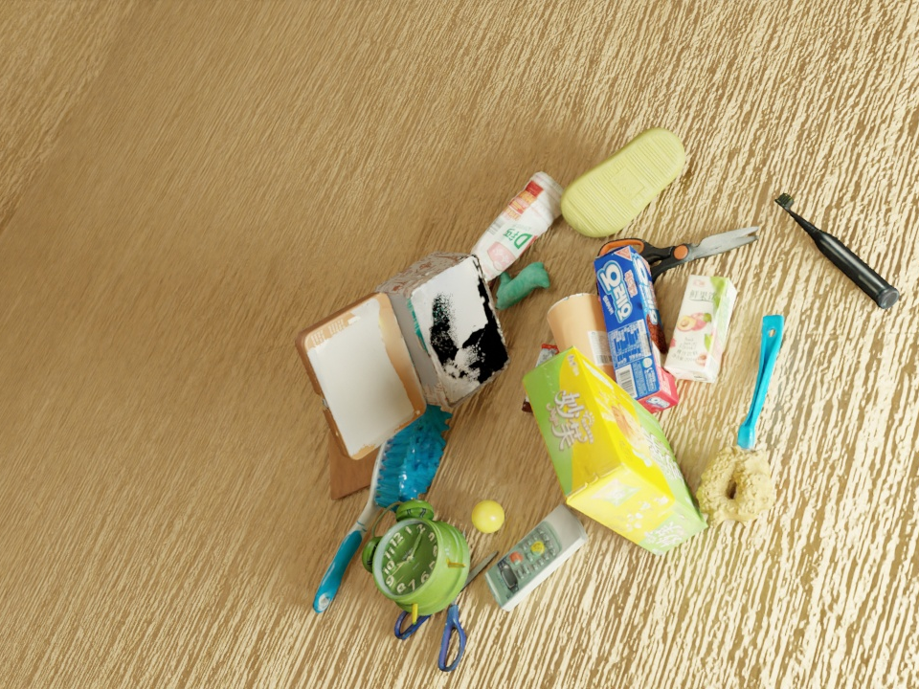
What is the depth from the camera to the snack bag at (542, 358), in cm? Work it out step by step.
Edge pixels: (551, 343), (527, 412)
Actual size parallel to the image plane: about 9.6 cm
Size in the image = sqrt((551 - 527)^2 + (412 - 343)^2) = 73 px
Focal length: about 880 px
Distance = focal length * actual size / size in the image = 880 * 9.6 / 73 = 115.7 cm
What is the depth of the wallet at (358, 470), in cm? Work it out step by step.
Edge pixels: (331, 430), (331, 499)
Actual size parallel to the image plane: about 9.9 cm
Size in the image = 499 - 430 = 69 px
Distance = focal length * actual size / size in the image = 880 * 9.9 / 69 = 126.3 cm
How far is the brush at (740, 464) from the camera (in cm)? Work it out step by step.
Edge pixels: (764, 316), (755, 519)
Actual size parallel to the image plane: about 22.2 cm
Size in the image = sqrt((764 - 755)^2 + (519 - 316)^2) = 203 px
Distance = focal length * actual size / size in the image = 880 * 22.2 / 203 = 96.2 cm
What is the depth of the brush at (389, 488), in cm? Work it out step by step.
Edge pixels: (450, 413), (316, 612)
Actual size parallel to the image plane: about 32.3 cm
Size in the image = sqrt((450 - 316)^2 + (612 - 413)^2) = 240 px
Distance = focal length * actual size / size in the image = 880 * 32.3 / 240 = 118.4 cm
